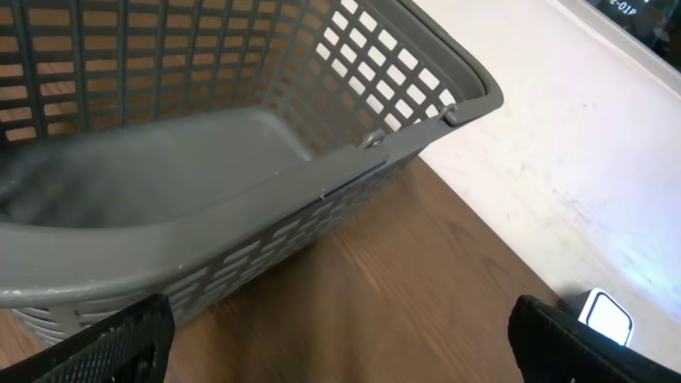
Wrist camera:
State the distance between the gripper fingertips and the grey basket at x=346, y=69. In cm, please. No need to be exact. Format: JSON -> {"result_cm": 40}
